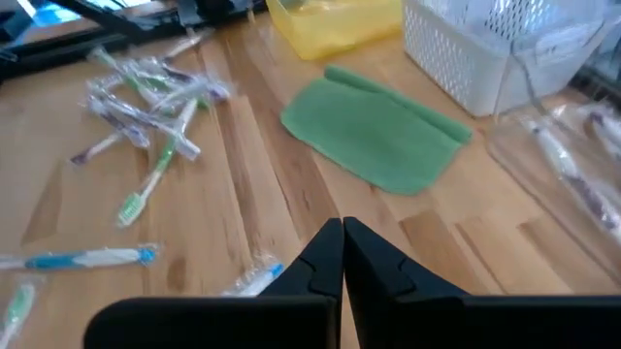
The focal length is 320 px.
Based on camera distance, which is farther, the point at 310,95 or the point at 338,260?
the point at 310,95

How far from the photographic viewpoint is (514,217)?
27.1 cm

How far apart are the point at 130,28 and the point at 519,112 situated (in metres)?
0.579

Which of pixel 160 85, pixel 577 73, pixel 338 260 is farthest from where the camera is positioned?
pixel 160 85

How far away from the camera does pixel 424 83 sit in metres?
0.395

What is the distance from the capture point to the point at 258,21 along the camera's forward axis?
540mm

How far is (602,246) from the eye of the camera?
24.7 cm

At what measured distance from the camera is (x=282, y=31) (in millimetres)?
493

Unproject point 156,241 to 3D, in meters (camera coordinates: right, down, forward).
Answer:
(-0.149, 0.063, 0.290)

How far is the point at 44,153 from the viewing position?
381mm

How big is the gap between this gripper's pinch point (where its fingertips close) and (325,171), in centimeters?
21.6

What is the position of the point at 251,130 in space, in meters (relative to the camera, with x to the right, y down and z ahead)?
(-0.077, -0.052, 0.373)

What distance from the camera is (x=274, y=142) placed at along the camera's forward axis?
1.170 feet

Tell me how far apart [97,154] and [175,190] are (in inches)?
5.04

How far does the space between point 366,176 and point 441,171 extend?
7.3cm

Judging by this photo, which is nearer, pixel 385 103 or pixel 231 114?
pixel 385 103

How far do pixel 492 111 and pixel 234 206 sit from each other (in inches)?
11.57

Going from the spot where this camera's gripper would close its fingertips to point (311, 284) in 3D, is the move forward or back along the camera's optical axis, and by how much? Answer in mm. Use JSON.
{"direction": "back", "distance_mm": 48}

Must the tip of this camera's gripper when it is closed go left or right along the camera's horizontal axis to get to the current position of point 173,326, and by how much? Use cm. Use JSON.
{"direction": "left", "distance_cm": 2.7}

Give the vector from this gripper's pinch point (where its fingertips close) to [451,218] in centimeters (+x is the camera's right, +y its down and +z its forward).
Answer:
(10.8, 2.1, 16.7)

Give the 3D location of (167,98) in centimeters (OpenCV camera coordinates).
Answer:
(-18.9, -9.6, 39.6)

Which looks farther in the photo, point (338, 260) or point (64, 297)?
point (64, 297)

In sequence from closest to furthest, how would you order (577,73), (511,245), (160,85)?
(511,245)
(577,73)
(160,85)

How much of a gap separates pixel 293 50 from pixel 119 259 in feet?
1.167

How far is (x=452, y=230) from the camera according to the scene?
269 millimetres

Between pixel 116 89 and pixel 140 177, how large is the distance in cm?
18.7

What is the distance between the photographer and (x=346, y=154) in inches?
13.07
